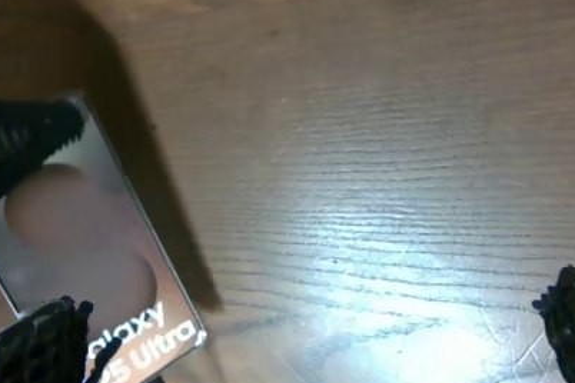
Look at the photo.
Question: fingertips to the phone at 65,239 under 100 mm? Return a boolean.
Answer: false

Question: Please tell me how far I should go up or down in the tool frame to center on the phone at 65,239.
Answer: down 71 mm

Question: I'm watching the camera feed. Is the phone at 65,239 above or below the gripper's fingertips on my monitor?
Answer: above

